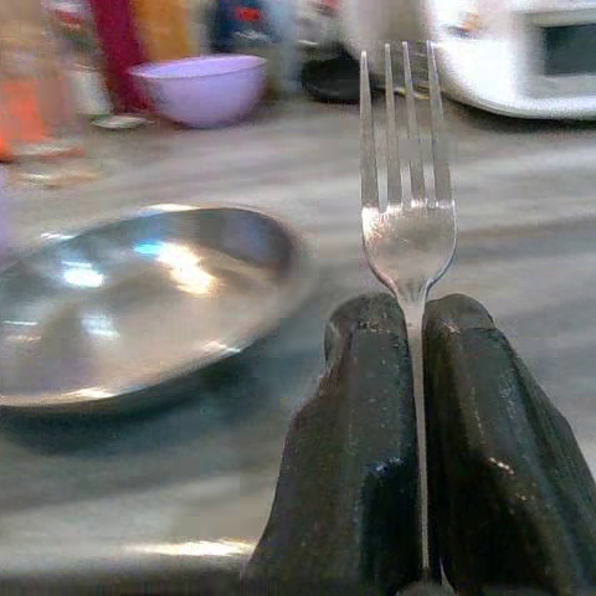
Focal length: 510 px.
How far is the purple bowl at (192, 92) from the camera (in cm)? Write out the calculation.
True span ≈ 12.8 cm
Edges: (149, 96), (264, 87)
Span in the image = √((264 - 149)² + (96 - 87)²) = 115 px
Depth = focal length · true span / span in the image = 510 · 12.8 / 115 = 56.8 cm
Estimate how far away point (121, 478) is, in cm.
16.4
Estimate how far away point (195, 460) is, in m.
0.168
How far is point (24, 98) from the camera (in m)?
0.397
